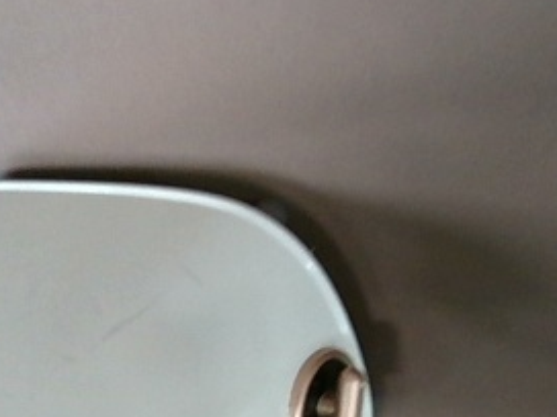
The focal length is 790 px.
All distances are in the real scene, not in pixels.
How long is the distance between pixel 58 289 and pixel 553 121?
161 millimetres

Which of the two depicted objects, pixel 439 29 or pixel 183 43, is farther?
pixel 183 43

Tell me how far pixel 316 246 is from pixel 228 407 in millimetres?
80

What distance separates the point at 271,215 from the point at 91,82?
0.295 ft

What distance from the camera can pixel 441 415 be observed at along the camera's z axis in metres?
0.306

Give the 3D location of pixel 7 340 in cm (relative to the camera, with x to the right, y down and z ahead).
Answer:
(-8.4, 4.1, 24.0)

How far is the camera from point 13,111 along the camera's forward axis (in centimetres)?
35.3

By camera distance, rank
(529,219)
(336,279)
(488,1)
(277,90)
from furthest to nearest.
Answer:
1. (336,279)
2. (277,90)
3. (529,219)
4. (488,1)

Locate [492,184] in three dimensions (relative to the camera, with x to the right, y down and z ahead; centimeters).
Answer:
(6.4, -0.7, 24.0)

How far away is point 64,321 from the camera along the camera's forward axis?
0.242m

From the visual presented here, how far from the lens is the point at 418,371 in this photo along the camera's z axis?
30.0 cm

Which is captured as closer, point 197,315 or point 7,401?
point 7,401

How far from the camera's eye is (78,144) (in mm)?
340

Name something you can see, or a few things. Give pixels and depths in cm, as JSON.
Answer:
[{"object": "small round toaster button", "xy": [332, 405], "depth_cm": 26.6}]

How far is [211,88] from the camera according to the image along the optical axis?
0.282 metres

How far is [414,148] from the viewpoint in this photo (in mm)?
248

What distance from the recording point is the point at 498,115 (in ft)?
0.745

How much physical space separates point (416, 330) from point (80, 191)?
0.145 m
